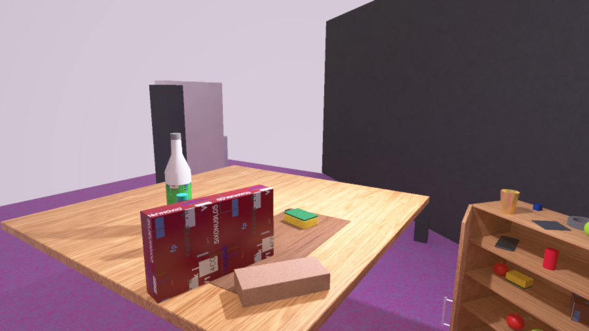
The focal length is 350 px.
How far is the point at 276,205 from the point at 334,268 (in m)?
0.509

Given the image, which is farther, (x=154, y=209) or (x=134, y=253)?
(x=134, y=253)

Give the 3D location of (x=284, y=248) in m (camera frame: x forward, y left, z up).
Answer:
(0.958, 0.026, -0.231)

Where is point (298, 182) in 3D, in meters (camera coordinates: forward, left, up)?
(1.664, -0.021, -0.084)

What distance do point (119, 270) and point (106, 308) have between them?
68.00 inches

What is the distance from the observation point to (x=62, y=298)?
2320 mm

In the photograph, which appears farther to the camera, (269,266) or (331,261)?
(331,261)

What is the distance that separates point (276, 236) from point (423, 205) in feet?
2.170

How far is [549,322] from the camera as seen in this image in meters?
1.320

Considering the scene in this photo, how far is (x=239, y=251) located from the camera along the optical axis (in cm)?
83.2

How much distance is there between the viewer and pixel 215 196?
80.9 cm

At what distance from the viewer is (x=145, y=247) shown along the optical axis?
2.326 ft

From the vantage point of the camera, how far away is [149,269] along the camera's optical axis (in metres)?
0.710

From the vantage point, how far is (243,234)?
833mm

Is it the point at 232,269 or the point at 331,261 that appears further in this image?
the point at 331,261

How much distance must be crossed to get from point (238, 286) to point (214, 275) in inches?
3.97

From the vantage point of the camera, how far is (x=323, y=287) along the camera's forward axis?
75.2 cm
